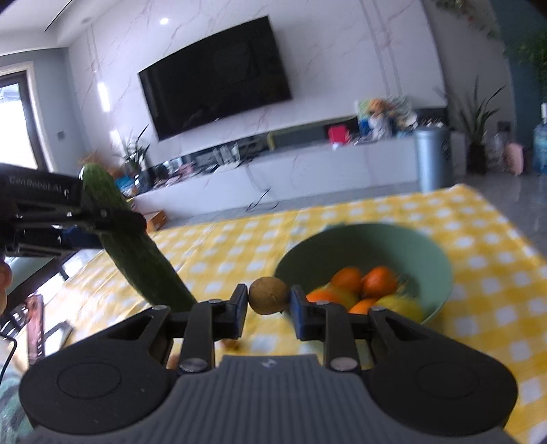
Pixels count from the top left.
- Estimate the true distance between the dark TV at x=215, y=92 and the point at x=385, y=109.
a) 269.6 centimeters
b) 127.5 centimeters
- b
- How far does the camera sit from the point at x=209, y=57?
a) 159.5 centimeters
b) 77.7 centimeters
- a
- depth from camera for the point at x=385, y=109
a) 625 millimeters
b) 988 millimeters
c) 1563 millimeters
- c
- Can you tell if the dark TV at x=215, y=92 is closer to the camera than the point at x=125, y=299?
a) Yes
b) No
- b
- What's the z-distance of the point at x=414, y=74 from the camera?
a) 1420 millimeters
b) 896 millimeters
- a
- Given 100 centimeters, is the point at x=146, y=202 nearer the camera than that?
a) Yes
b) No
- b
